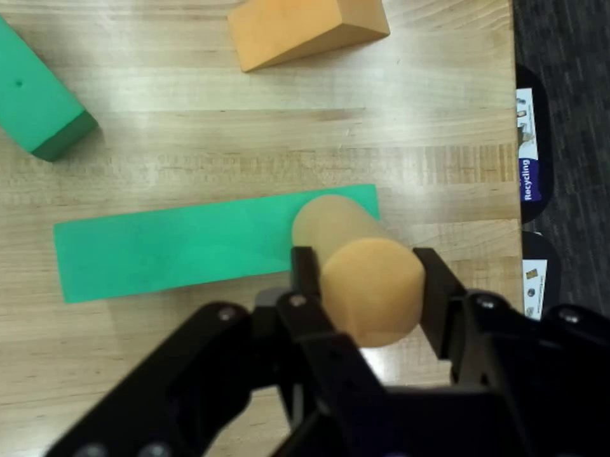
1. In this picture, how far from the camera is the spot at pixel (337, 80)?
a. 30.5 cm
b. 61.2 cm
a
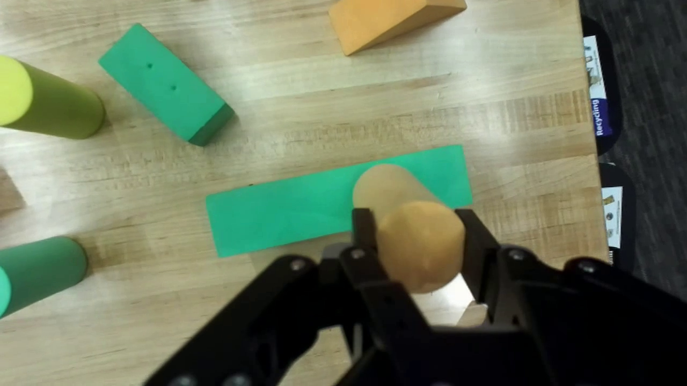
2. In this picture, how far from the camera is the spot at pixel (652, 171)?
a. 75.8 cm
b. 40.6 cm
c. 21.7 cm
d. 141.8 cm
d
